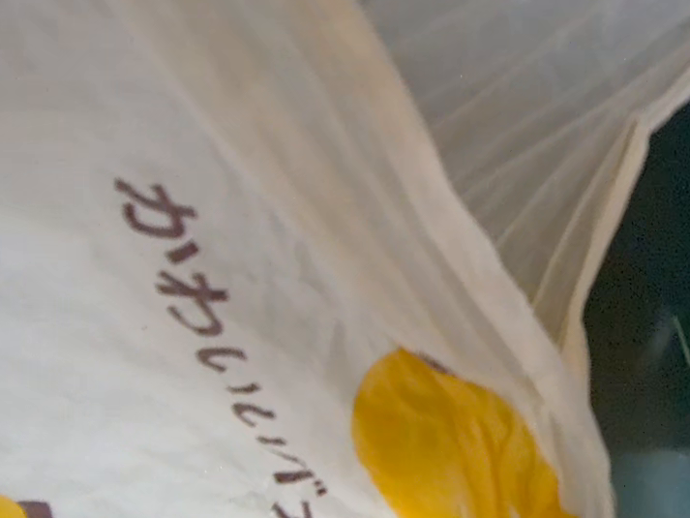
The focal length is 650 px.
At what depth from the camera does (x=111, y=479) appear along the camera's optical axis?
13.9 centimetres

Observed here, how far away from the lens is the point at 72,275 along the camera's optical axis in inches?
4.82

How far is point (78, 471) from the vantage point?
0.14 metres

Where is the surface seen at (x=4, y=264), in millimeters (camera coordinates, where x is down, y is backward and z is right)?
(1, -127, -52)

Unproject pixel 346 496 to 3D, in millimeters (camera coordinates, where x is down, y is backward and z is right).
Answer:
(38, -118, 1)

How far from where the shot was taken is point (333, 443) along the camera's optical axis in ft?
0.38

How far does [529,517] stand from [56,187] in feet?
0.28

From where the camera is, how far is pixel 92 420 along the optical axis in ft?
0.44

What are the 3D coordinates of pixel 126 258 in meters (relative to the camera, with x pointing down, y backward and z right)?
(0.000, -0.116, -0.031)

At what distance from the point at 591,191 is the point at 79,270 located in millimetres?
83

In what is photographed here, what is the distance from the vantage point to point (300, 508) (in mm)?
124

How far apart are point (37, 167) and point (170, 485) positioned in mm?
56

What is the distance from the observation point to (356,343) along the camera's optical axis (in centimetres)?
10.6

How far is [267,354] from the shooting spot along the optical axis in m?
0.12

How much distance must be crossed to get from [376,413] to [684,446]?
0.165ft

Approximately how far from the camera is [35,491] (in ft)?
0.49
